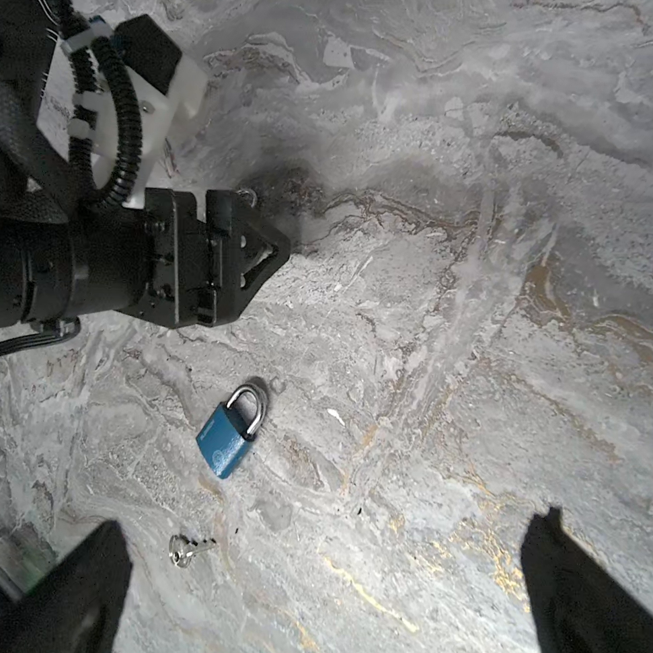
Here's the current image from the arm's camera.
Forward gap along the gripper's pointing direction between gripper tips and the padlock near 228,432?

about 7.0 in

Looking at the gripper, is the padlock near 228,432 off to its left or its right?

left

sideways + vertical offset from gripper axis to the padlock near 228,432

2.5 in to the left, 5.4 in down

